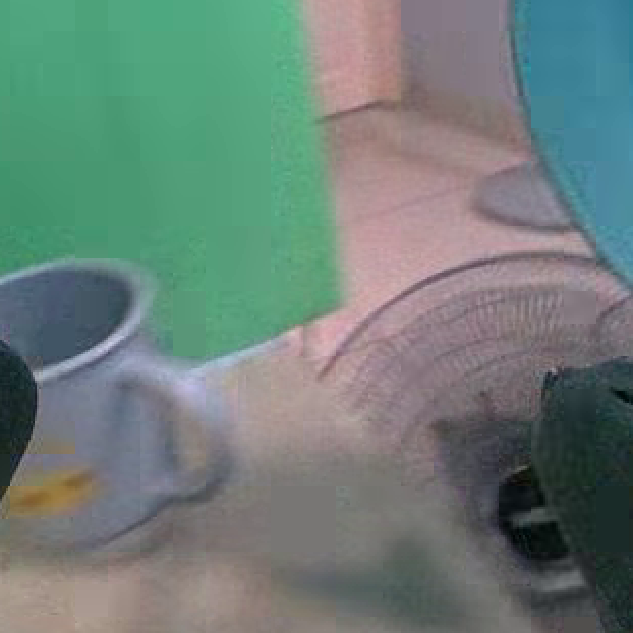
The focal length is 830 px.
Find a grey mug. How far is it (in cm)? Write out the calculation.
Pixel: (104, 467)
Opposite edges: (25, 272), (143, 524)
Size in the image = sqrt((143 - 25)^2 + (524 - 272)^2) = 278 px
Physical size: about 10.7 cm
Depth = focal length * physical size / size in the image = 830 * 10.7 / 278 = 31.9 cm
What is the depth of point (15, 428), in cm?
9.4
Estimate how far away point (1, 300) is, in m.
0.321
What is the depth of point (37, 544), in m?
0.307
